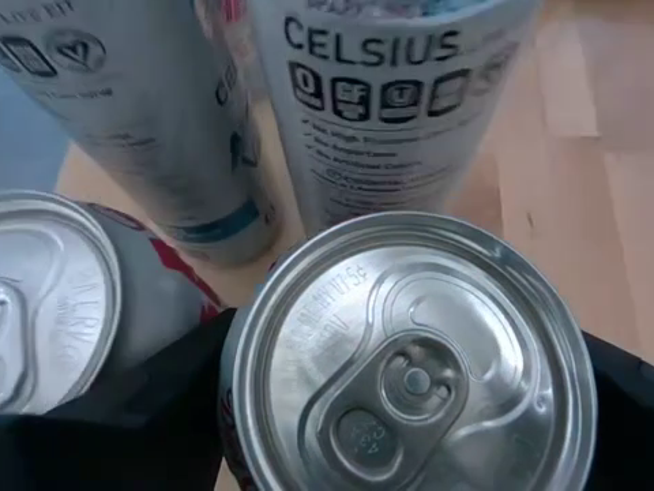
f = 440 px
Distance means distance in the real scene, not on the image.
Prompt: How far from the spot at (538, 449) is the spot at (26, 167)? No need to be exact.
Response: My estimate is 174 cm.

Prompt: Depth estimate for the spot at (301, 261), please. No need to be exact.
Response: The camera is 8 cm from the spot at (301, 261).

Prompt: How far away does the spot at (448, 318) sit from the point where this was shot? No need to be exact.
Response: 8 cm.

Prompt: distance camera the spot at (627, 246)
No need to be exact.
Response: About 36 cm.

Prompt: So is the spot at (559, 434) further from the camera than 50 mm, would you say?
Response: yes

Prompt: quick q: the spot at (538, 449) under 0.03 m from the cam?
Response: no

